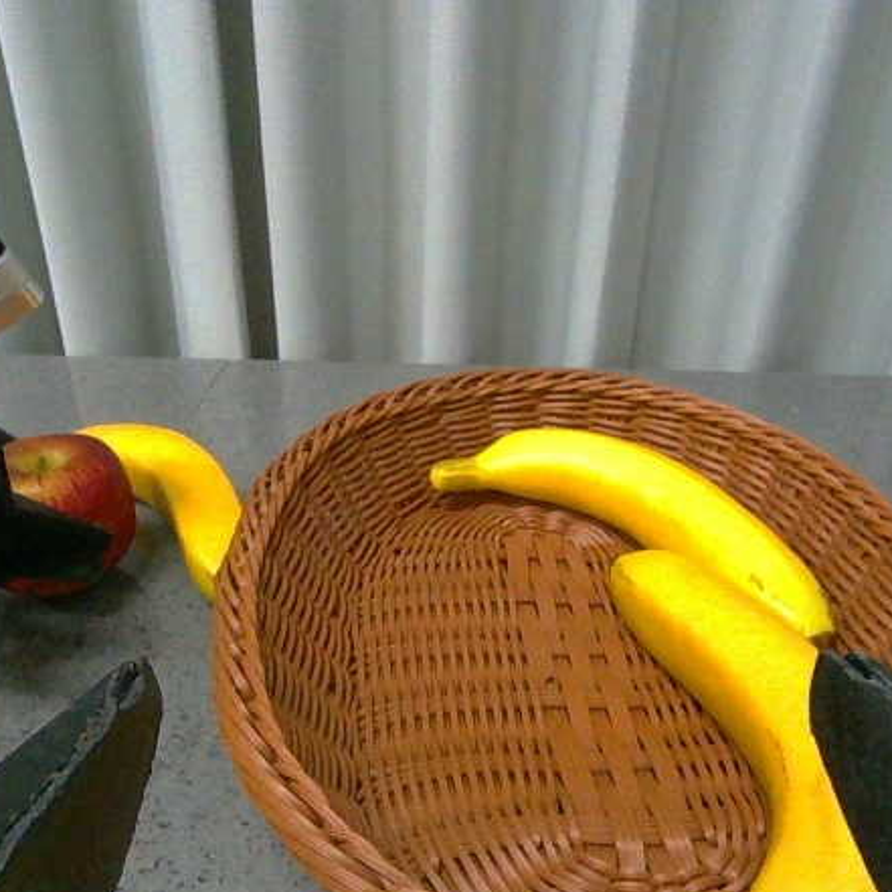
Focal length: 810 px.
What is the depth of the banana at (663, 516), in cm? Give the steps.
True size ≈ 16.0 cm
Edge pixels: (491, 447), (815, 578)
Size in the image = sqrt((815 - 491)^2 + (578 - 447)^2) = 349 px
Depth = focal length * true size / size in the image = 810 * 16.0 / 349 = 37.1 cm
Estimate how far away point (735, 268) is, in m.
0.614
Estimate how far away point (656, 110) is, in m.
0.559
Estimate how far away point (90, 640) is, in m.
0.344
